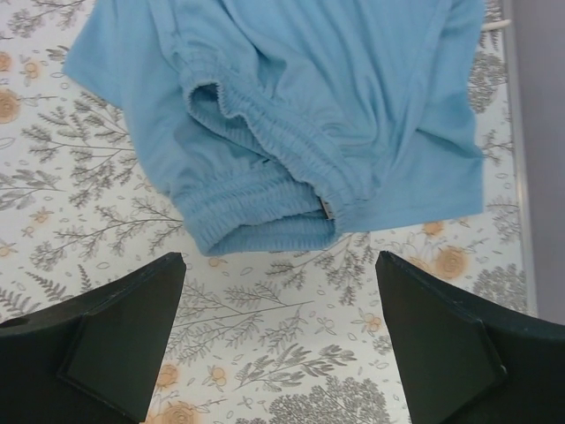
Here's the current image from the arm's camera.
Measure point (x=23, y=122) to point (x=196, y=312), straight line. In cm, please. Roughly is fine.
22 cm

Where along the depth axis is point (x=508, y=90), counting from the camera? In cm, please. Roughly is fine.
33 cm

Roughly how far is point (x=192, y=75) from point (x=137, y=349) in the actual scene? In cm, please. Roughly is fine.
21 cm

Estimate the distance between the camera and point (x=196, y=312). In cm, please. Roughly is fine.
30 cm

what depth is point (x=130, y=261) at
In cm, please. Roughly is fine.
30 cm

I need to know if point (x=137, y=349) is closer than 20 cm to the camera.
yes

